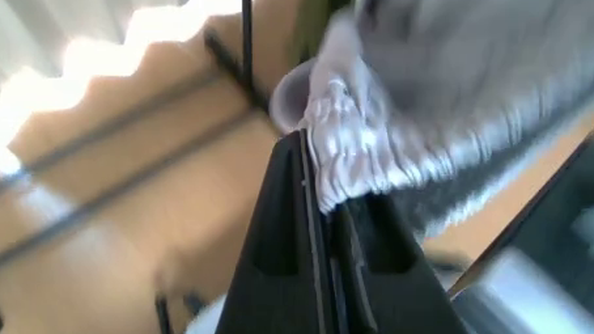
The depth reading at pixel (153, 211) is 94.1 cm.
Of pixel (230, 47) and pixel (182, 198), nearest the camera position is pixel (182, 198).
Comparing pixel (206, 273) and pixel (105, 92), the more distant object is pixel (105, 92).
